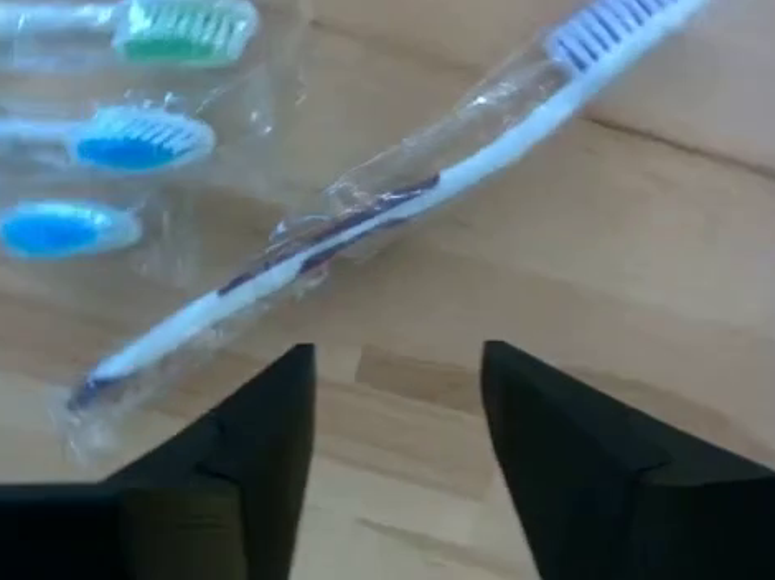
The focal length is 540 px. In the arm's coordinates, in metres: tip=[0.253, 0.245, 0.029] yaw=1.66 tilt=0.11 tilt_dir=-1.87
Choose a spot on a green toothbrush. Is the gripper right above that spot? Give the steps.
Green toothbrush: pixel (183, 27)
Going straight down, the gripper lands at: (411, 302)
Gap right in the image ~ -0.055 m
Gap up in the image ~ 0.069 m
Image right, in the arm's axes = (cos(yaw), sin(yaw)) = (cos(1.66), sin(1.66)) = (-0.089, 0.996)
Image up, in the arm's axes = (-sin(yaw), cos(yaw)) = (-0.996, -0.089)
Move = gap right * image right + gap up * image up = -0.055 * (-0.089, 0.996) + 0.069 * (-0.996, -0.089) = (-0.064, -0.061) m
Goal = tip + move = (0.253, 0.245) + (-0.064, -0.061) = (0.189, 0.184) m
Distance to move = sqrt((-0.064)**2 + (-0.061)**2) = 0.088 m
Lined up (within 0.02 m)? 0.088 >= 0.02, so no
